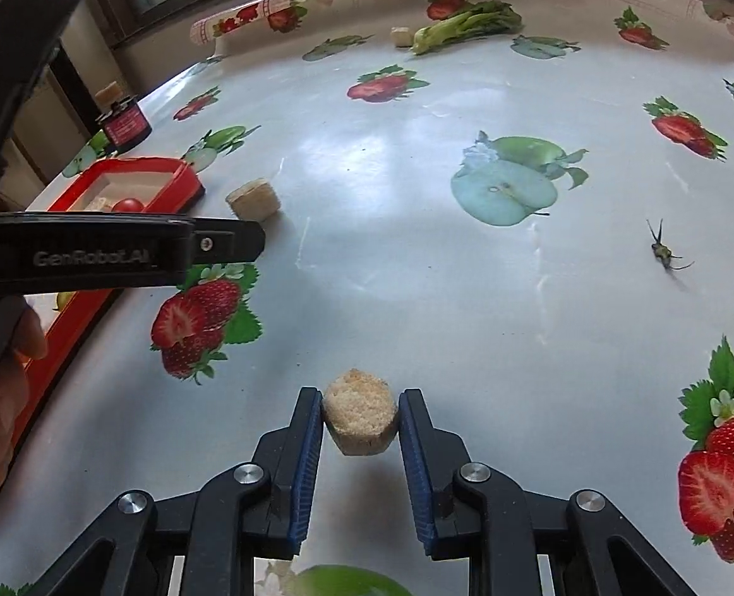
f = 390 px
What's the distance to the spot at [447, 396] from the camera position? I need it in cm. Around 14.2 centimeters.
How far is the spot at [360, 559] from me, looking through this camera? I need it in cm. Around 11.2 centimeters.
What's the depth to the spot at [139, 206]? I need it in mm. Around 244 millimeters.
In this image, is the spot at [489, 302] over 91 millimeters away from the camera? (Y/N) Y.
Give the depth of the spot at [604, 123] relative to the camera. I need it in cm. Around 22.5 centimeters.
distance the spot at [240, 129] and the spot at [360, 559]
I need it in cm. Around 35.1 centimeters.
